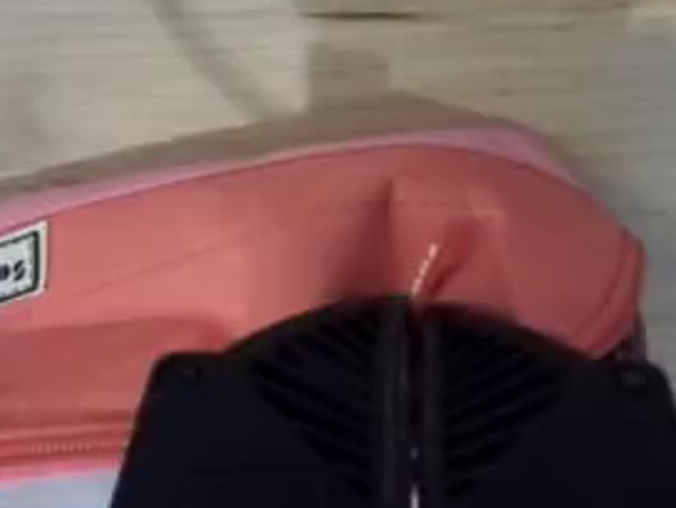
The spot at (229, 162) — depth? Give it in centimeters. 24.8 cm
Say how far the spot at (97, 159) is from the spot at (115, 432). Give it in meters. 0.089 m
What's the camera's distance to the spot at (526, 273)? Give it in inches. 8.0 in
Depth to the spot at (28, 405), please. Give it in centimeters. 22.7 cm
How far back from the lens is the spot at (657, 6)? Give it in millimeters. 232 mm
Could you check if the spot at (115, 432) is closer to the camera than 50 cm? Yes
